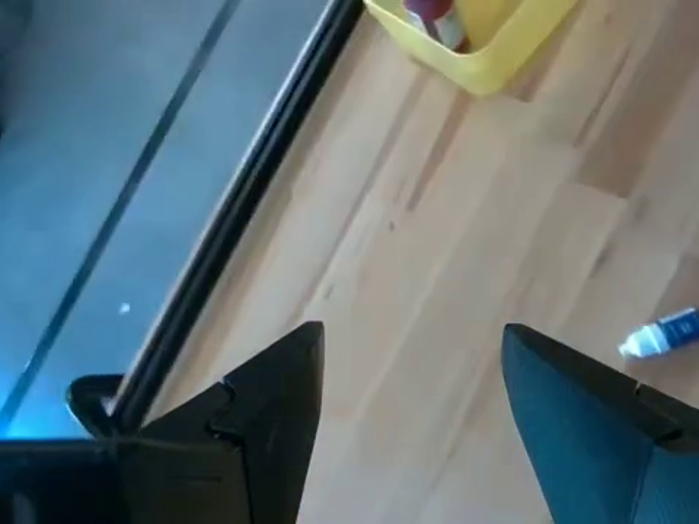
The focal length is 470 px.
displacement to the yellow tray seen at (x=508, y=24), fingertip origin, gripper axes
Reply in plain English.
3.1 inches right, 4.0 inches up and 10.3 inches forward in the hand's frame.

Lining up with the red-capped bottle seen at (x=447, y=34) — what's the left/right and up/down move for the gripper? Answer in a sentence.
I'd say 1.6 inches right and 3.9 inches up.

How far in front of the tool tip does the red-capped bottle seen at (x=447, y=34) sit along the approach axis, ignoring sideways offset? Answer in a sentence.
It's 11.5 inches.

